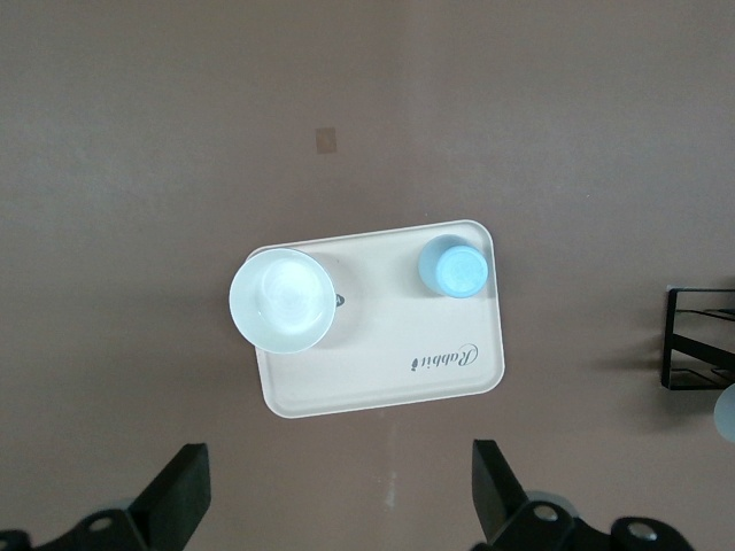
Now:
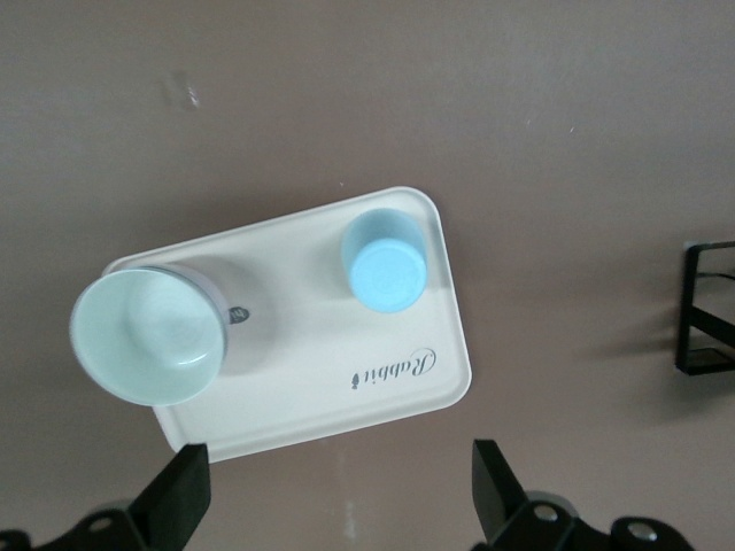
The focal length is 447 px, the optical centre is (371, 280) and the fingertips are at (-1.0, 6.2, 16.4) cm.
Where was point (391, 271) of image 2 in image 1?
[463, 267]
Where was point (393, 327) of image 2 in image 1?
[448, 325]
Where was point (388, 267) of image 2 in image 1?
[462, 264]
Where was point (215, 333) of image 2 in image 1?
[320, 309]
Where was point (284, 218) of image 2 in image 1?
[382, 232]
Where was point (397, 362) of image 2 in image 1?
[448, 352]
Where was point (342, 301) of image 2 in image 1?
[414, 299]
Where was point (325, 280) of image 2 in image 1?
[404, 282]
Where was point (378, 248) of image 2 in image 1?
[456, 251]
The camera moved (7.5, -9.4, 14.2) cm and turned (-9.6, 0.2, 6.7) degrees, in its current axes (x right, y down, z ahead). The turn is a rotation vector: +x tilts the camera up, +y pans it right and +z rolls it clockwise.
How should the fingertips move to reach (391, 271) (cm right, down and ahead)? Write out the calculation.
In image 1: (463, 267)
Lens distortion: small
With the camera's turn undone = (463, 267) rotated by (9.6, -0.2, -6.7) degrees = (457, 180)
Disparity in y = 180 - 271 = -91 px
Pixels from centre = 180 - 280 = -100 px
Depth = (focal length × move down - pixels from centre × move ahead) / disparity = (447 × (-9.4) - (-100) × 14.2) / (-91) = (-4201.8 - (-1420)) / (-91) = -2781.8 / (-91) = 30.6 cm
Right of the camera = (x - centre x) × depth / focal length = (391 - 371) × 30.6 / 447 = 1.4 cm
Down from the camera = (y - centre y) × depth / focal length = (271 - 280) × 30.6 / 447 = -0.6 cm
From the fingertips = (right, down, depth) - fingertips = (1.4, -0.6, 30.6) - (-1.0, 6.2, 16.4) = (2.4, -6.8, 14.2) cm
Would the fingertips close on that exact spot? no
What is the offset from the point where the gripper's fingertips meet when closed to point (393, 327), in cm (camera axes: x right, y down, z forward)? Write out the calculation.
In image 1: (448, 325)
Lens distortion: small
With the camera's turn undone = (448, 325) rotated by (9.6, -0.2, -6.7) degrees = (447, 241)
Disparity in y = 241 - 327 = -86 px
Pixels from centre = 241 - 280 = -39 px
Depth = (focal length × move down - pixels from centre × move ahead) / disparity = (447 × (-9.4) - (-39) × 14.2) / (-86) = (-4201.8 - (-553.8)) / (-86) = -3648 / (-86) = 42.4 cm
Right of the camera = (x - centre x) × depth / focal length = (393 - 371) × 42.4 / 447 = 2.1 cm
Down from the camera = (y - centre y) × depth / focal length = (327 - 280) × 42.4 / 447 = 4.5 cm
From the fingertips = (right, down, depth) - fingertips = (2.1, 4.5, 42.4) - (-1.0, 6.2, 16.4) = (3.1, -1.7, 26.0) cm
Would the fingertips close on that exact spot? no
